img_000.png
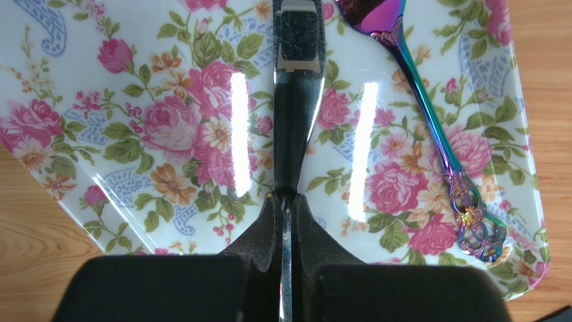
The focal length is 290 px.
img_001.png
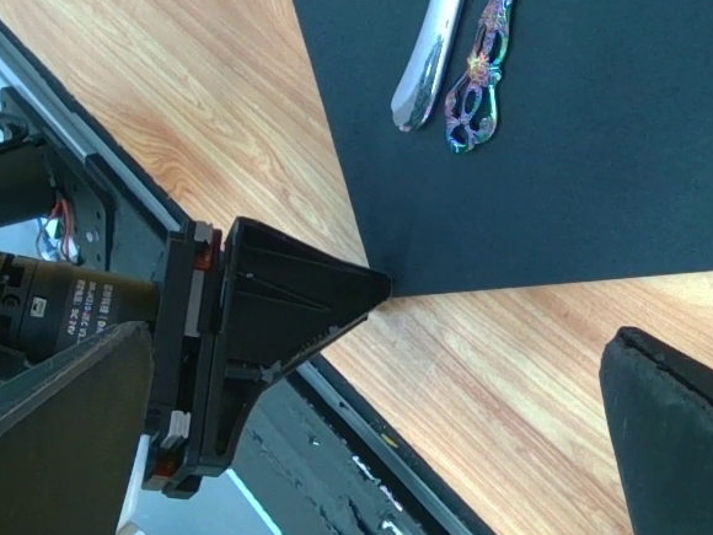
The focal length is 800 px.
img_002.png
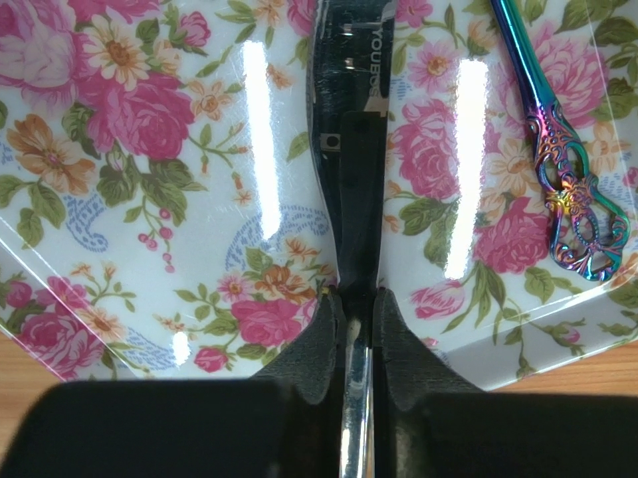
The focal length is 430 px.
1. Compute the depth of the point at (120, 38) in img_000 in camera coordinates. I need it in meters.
Approximately 0.126 m
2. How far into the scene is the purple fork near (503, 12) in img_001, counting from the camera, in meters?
Approximately 0.274 m
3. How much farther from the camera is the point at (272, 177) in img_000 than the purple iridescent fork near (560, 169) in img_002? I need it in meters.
0.031 m
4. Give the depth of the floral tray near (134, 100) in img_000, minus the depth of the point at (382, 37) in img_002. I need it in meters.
0.029 m
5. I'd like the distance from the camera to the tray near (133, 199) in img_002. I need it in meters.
Approximately 0.143 m
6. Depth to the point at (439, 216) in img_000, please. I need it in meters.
Approximately 0.157 m
